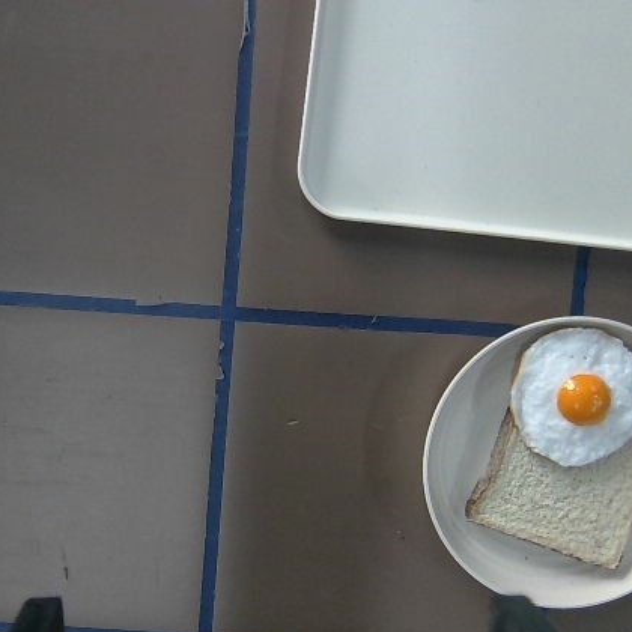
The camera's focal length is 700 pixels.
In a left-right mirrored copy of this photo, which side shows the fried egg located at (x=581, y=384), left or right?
left
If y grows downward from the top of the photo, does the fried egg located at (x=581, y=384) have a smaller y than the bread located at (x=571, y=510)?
yes
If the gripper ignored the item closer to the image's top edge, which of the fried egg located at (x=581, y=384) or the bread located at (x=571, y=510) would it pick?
the bread
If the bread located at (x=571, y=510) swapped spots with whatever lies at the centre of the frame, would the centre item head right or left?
right
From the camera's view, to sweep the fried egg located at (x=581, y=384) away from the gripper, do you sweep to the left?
no
